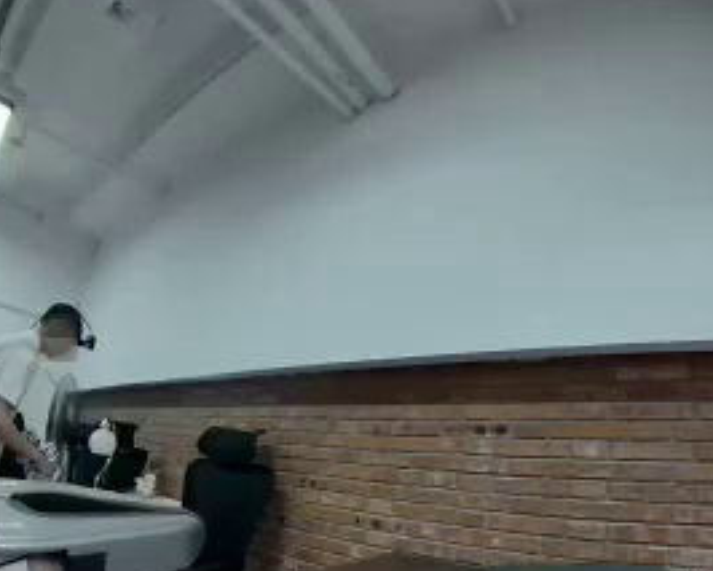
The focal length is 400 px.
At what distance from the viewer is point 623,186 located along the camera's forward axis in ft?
3.529

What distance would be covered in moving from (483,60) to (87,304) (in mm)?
4273

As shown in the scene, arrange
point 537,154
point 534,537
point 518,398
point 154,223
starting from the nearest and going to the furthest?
point 534,537 < point 518,398 < point 537,154 < point 154,223

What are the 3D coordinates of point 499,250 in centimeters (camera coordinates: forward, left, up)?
(124.8, -44.4, 12.3)

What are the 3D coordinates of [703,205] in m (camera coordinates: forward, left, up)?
(0.897, -0.931, 0.288)

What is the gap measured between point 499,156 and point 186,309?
1.910 metres

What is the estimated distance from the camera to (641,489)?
79.0cm

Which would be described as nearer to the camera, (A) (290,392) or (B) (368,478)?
(B) (368,478)

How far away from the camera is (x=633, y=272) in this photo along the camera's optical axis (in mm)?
949

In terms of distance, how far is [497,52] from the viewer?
5.593 ft

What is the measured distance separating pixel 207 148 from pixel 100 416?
2340mm

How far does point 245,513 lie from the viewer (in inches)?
57.05

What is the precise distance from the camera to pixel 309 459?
1.560 metres

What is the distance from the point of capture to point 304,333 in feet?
5.472

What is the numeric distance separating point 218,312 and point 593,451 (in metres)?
1.895

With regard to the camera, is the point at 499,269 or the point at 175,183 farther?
the point at 175,183

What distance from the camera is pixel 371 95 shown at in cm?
206.4

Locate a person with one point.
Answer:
[41, 392]
